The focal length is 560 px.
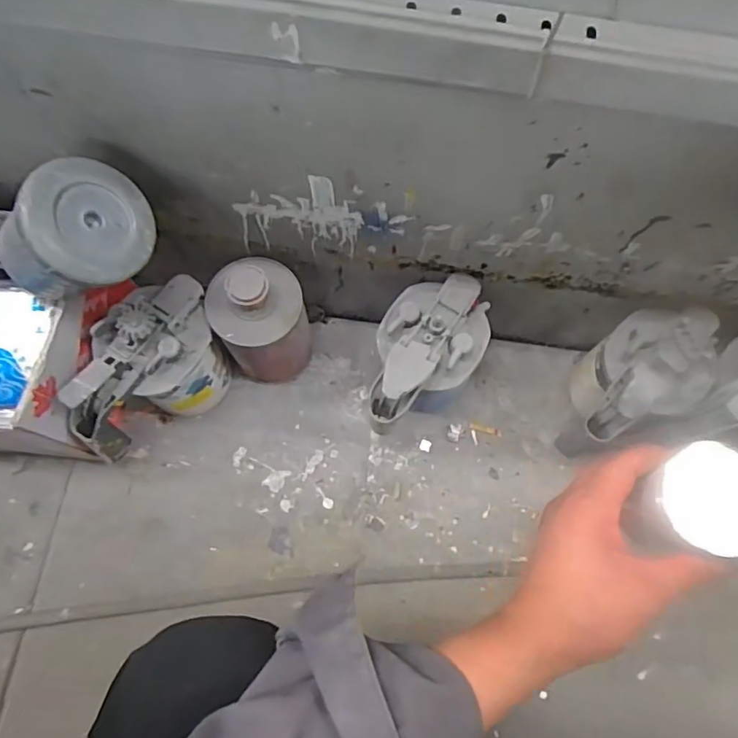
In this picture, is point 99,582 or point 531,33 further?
point 99,582

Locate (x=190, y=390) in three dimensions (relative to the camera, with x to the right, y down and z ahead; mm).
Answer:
(-195, 24, 615)

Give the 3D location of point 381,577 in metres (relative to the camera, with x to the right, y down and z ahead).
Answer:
(0.014, 0.239, 0.638)

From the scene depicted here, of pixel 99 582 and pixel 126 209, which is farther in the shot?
pixel 99 582

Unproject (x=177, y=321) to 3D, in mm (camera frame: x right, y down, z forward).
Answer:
(-192, -48, 565)

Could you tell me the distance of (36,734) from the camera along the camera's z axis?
62.7 cm

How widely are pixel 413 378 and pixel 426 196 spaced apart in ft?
0.54

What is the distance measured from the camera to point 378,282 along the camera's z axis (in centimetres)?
64.2

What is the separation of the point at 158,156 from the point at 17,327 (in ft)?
0.90

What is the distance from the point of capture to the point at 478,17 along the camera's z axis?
1.002 feet

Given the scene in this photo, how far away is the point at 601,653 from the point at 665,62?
0.32 metres

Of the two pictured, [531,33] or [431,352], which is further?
[431,352]

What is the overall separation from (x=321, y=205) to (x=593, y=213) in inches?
9.48

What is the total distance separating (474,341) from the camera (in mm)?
583

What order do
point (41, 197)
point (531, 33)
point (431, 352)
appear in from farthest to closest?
point (431, 352), point (41, 197), point (531, 33)

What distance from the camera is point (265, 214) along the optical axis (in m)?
0.54

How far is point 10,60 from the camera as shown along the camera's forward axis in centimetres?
39.3

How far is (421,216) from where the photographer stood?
0.51m

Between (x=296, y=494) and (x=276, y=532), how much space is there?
5.0 centimetres

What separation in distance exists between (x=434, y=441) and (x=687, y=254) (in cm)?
34.5

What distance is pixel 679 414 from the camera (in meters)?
0.55

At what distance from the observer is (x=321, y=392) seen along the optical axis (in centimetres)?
71.3

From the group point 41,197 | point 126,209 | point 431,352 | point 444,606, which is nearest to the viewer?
point 41,197
